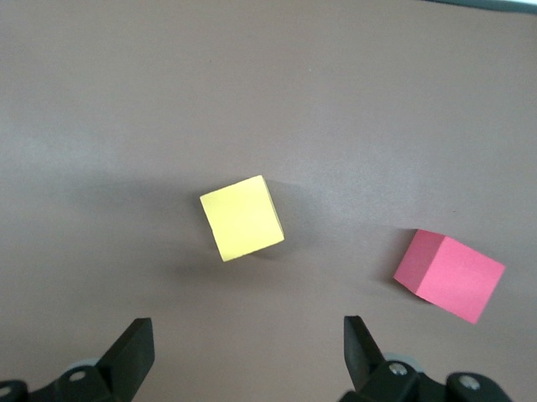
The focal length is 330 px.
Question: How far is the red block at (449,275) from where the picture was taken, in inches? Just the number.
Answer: 11.2

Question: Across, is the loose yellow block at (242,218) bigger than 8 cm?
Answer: No

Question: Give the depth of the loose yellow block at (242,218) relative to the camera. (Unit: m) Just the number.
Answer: 0.289

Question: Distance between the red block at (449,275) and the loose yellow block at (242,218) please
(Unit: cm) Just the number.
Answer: 19.0

